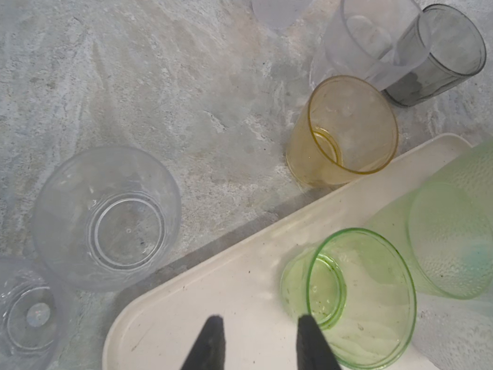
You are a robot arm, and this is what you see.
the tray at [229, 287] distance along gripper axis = 11 cm
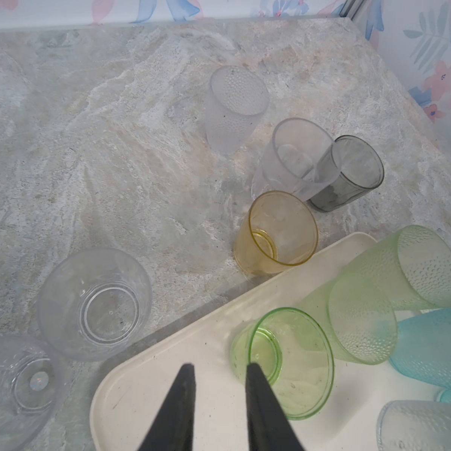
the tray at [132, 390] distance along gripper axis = 8 cm
